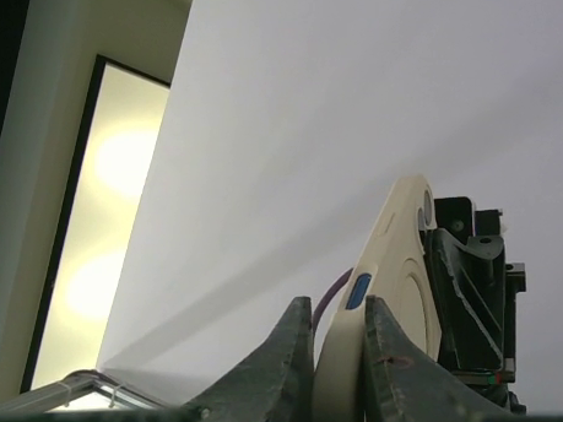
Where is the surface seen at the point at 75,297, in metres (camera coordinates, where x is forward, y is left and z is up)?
(2.560, 0.942, -0.404)

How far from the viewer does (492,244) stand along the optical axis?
31.1 cm

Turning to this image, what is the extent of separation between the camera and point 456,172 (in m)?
0.765

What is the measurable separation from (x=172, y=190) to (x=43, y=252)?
1667 mm

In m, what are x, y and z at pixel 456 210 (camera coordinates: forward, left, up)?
(0.362, -0.124, 0.001)

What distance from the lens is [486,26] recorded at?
75.9 cm

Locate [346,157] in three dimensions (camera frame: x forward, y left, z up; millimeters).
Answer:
(837, -105, 84)

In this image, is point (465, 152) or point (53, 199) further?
point (53, 199)

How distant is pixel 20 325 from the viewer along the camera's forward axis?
2.273 m

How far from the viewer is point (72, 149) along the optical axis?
254.6cm

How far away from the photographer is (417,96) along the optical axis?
0.796 m

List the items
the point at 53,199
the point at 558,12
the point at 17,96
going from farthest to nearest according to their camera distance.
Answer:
the point at 53,199 > the point at 17,96 > the point at 558,12

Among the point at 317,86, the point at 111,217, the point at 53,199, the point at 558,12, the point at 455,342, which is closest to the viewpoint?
the point at 455,342

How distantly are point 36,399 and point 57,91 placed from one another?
1.643 m

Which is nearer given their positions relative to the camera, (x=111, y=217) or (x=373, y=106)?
(x=373, y=106)

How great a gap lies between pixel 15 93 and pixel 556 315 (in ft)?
6.999

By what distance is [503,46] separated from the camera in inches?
29.41

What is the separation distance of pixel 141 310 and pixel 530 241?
2.208ft

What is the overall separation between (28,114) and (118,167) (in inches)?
21.85

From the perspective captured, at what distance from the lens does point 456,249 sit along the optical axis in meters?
0.259

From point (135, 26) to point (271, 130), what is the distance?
6.906ft

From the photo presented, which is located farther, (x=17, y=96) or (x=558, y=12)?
(x=17, y=96)

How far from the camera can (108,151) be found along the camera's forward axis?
269.2 cm
